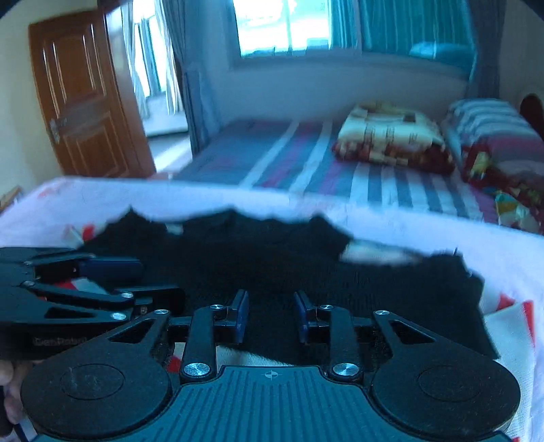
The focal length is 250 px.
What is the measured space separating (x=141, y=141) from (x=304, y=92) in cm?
159.7

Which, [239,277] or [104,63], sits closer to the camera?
[239,277]

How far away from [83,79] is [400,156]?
89.00 inches

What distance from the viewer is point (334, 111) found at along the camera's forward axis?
1376 mm

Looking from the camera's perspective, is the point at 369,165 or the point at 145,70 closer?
the point at 369,165

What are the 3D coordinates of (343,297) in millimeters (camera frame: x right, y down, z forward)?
(42, 37, 143)

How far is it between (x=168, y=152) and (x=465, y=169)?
285.5 cm

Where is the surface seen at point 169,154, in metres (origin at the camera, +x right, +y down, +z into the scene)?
(-1.179, -0.933, 2.617)

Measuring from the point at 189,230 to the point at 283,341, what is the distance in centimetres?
14.4

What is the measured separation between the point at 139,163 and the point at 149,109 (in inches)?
66.35

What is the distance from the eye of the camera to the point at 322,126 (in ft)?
4.365

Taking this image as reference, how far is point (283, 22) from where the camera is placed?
4.014 ft

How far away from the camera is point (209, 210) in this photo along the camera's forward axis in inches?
9.88

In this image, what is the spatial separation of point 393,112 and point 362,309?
49.89 inches

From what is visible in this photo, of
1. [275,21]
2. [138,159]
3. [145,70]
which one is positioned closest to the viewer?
[275,21]

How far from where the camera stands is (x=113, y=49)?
142.0cm

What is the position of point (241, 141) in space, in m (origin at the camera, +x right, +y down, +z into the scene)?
(-0.164, -0.493, 1.249)

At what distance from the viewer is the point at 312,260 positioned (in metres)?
0.164

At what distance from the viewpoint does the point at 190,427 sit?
0.038 m

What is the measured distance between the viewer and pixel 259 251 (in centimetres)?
17.2

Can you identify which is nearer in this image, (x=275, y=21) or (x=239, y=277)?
(x=239, y=277)

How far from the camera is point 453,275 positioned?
0.490 ft

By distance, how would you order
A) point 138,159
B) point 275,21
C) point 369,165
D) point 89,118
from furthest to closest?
point 138,159 → point 89,118 → point 275,21 → point 369,165
